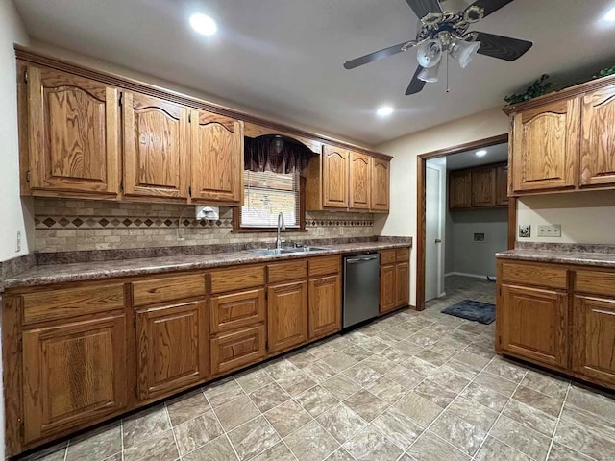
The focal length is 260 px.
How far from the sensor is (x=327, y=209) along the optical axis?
3.17m

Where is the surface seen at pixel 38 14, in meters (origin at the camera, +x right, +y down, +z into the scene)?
(-1.63, -1.31, 1.56)

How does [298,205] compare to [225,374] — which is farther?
[298,205]

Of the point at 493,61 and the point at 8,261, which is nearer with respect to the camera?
the point at 8,261

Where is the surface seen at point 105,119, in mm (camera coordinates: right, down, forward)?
(-1355, -744, 1719)

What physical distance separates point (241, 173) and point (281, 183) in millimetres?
822

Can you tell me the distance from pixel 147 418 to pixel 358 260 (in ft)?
7.25

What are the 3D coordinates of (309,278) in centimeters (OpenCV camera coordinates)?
(2, 46, 250)

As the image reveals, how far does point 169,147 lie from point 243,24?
1.00 metres

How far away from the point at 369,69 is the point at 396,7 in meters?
0.61

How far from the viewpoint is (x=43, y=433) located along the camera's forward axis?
1382 mm

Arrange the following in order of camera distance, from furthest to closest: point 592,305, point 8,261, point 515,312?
point 515,312, point 592,305, point 8,261

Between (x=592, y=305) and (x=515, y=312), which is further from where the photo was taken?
(x=515, y=312)

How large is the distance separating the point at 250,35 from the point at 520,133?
2.47 metres

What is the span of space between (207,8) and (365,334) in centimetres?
306

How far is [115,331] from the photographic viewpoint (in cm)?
156

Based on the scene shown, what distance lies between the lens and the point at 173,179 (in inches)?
78.7

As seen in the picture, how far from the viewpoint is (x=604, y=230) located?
2.21 metres

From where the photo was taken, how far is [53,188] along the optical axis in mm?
1583

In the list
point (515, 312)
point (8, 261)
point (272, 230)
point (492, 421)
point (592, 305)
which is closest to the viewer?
point (8, 261)

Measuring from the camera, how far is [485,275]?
5.60 meters

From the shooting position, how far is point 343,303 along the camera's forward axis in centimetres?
279

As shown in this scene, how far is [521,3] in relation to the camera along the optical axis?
4.85 feet
